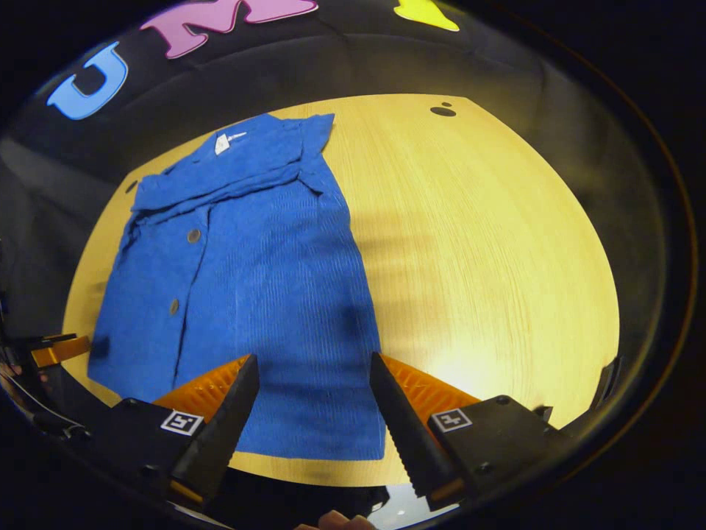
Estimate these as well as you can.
Out of the white neck label @ column 221, row 142 and the point at column 389, row 390, closest to the camera is the point at column 389, row 390.
Out of the blue ribbed button-front garment @ column 250, row 273 and the point at column 265, row 408, closest to the camera is the point at column 265, row 408.
Out of the point at column 215, row 205 and the point at column 427, row 327, closest to the camera is the point at column 427, row 327.
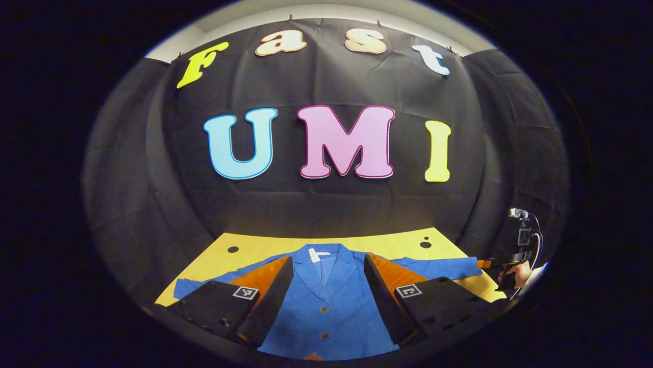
Out of the point at column 325, row 98 and the blue jacket @ column 326, row 301, closest to the camera is the blue jacket @ column 326, row 301.
